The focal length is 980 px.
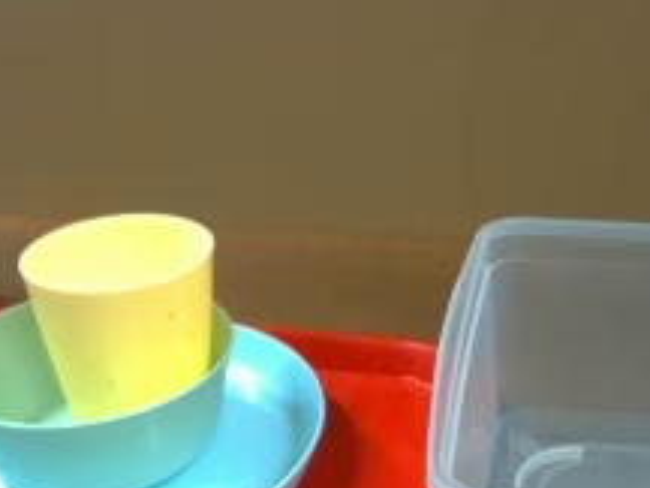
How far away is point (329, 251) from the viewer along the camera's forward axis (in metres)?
0.621

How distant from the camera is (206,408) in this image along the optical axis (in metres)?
0.390

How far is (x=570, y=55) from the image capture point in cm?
56.6

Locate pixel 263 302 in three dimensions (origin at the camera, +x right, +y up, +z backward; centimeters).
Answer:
(-3.4, -3.4, -56.1)

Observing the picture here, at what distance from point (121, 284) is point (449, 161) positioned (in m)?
0.279

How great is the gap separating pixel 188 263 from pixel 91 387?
2.46 inches

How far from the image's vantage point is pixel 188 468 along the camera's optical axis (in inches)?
15.89

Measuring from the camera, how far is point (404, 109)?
23.92 inches

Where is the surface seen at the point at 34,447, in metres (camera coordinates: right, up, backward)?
(-0.106, -0.075, -0.366)

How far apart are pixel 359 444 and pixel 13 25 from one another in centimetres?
39.0

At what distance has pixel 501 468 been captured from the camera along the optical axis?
39.1cm

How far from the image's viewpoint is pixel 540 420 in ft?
1.344

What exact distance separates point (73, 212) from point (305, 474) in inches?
14.29

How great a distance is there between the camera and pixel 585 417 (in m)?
0.408

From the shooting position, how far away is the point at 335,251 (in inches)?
24.44

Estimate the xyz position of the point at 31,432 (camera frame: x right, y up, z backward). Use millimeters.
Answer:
(-106, -69, -362)
